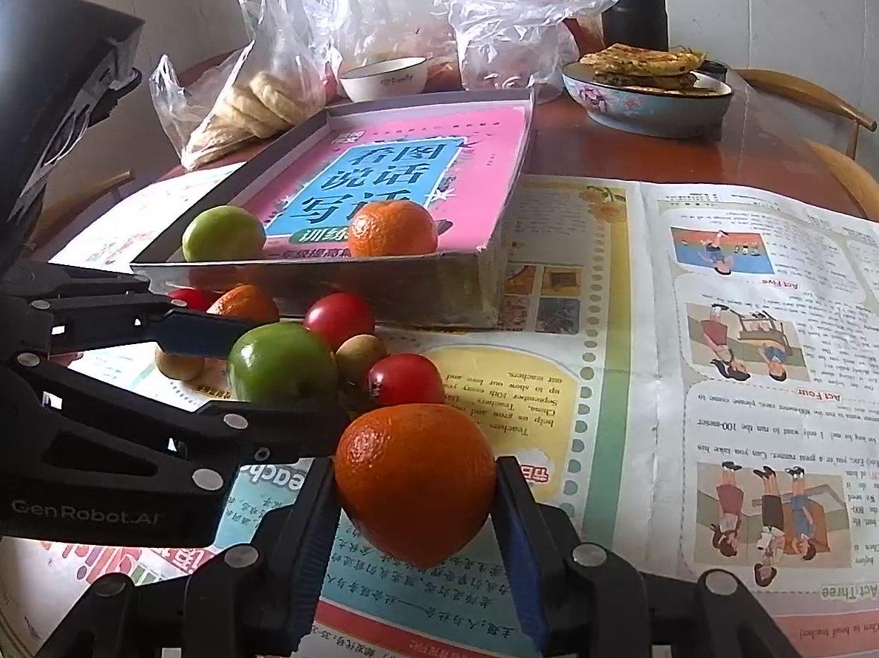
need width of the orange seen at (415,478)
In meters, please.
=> 0.038 m
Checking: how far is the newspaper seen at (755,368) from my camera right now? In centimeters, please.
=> 15.6 cm
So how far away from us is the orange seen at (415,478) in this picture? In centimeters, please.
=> 10.0 cm
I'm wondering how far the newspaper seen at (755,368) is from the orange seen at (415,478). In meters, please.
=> 0.158 m
